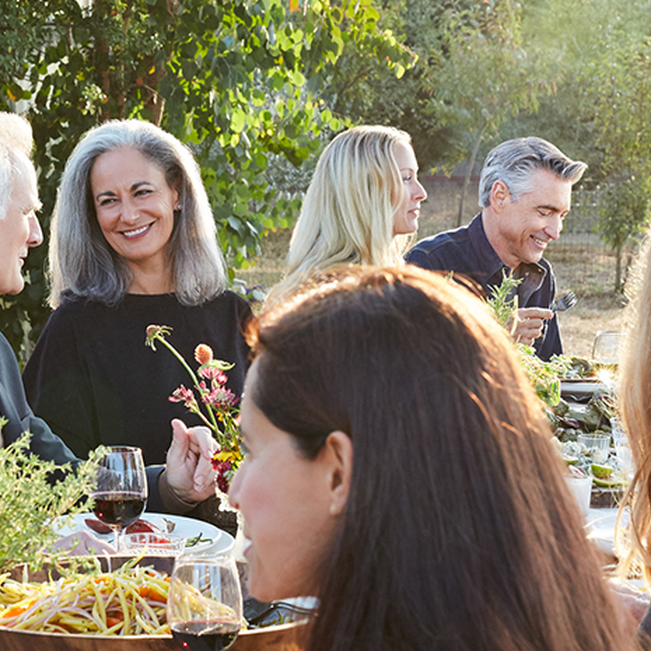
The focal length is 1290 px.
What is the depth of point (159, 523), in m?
2.396
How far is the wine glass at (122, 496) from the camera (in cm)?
215.0
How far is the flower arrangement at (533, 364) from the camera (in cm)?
250.8
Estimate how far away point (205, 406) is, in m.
2.240
